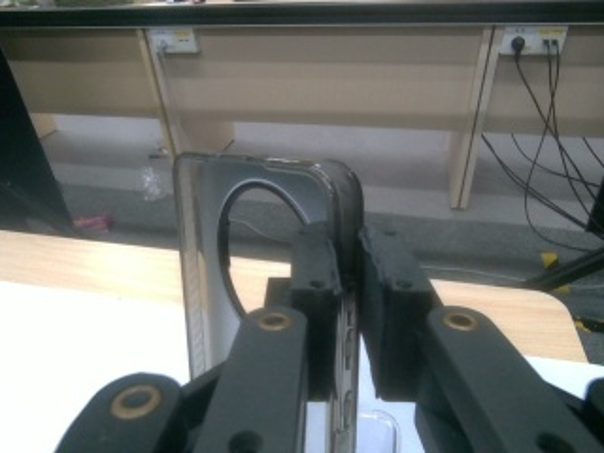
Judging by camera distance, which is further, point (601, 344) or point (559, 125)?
point (559, 125)

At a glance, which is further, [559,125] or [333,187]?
[559,125]

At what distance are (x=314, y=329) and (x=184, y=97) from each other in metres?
1.71

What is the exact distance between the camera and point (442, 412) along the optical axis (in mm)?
68

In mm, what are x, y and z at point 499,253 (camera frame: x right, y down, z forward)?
(691, 96, 1428)

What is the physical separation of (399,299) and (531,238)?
162.1 centimetres

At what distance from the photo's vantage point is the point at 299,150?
85.33 inches

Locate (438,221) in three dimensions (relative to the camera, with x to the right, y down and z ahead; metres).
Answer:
(0.534, -0.018, 1.596)

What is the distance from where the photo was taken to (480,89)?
134.6 cm

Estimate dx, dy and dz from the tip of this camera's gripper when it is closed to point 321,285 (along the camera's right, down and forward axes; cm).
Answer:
(-0.6, 0.5, -3.2)

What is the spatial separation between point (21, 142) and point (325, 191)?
1466 millimetres

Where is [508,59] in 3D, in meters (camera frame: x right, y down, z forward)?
(0.646, -0.522, 1.270)

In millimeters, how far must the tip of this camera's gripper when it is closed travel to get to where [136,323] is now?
300

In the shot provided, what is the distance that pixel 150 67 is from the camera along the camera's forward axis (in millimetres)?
1545

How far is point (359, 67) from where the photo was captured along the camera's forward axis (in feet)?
4.61

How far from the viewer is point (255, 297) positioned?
15.72 inches

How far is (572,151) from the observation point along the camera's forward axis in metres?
1.53

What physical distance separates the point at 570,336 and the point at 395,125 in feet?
4.17

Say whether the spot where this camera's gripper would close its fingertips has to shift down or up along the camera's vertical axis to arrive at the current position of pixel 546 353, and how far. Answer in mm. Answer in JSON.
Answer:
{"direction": "down", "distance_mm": 98}

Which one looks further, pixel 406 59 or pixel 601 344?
pixel 406 59

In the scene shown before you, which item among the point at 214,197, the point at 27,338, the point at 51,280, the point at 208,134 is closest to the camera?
the point at 214,197

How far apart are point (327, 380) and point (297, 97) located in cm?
154.2

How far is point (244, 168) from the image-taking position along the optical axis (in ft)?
0.44

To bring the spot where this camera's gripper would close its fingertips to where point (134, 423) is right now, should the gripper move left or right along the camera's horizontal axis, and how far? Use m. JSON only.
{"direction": "left", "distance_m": 0.031}

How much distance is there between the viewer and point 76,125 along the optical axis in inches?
99.53

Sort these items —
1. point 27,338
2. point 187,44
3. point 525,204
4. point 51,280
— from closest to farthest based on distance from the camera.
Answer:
point 27,338
point 51,280
point 187,44
point 525,204

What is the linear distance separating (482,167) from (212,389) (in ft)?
6.38
